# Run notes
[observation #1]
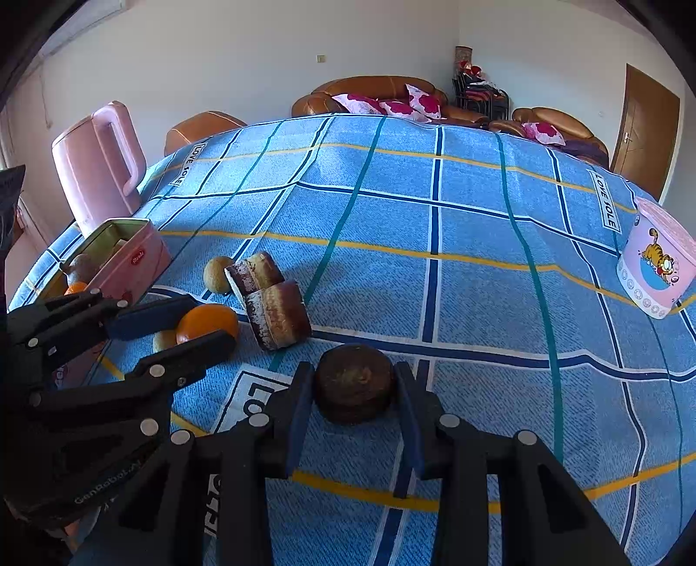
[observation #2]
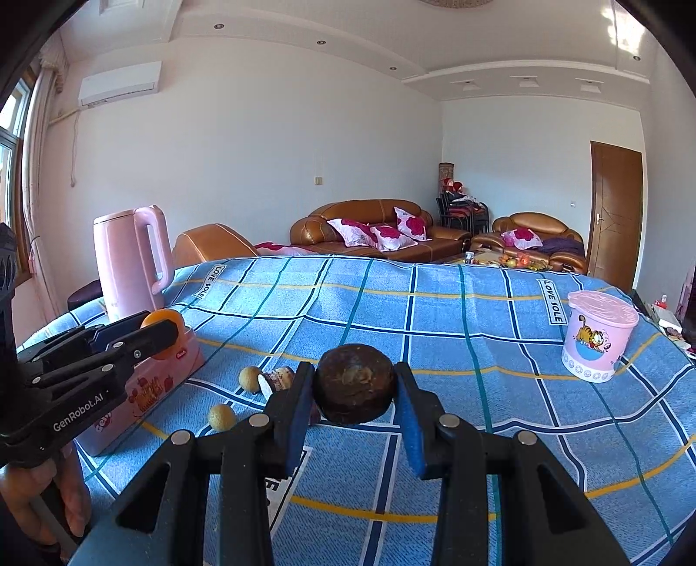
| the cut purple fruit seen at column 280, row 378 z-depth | 22.4 cm. |
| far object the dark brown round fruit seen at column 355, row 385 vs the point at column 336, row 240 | The point at column 336, row 240. |
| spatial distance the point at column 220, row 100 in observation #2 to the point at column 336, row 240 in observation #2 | 183.7 cm. |
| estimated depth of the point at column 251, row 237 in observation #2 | 240.1 cm. |
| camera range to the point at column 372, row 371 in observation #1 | 10.3 cm. |
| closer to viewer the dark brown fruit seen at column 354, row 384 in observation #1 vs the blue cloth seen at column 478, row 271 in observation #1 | The dark brown fruit. |
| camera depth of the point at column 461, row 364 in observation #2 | 26.7 cm. |
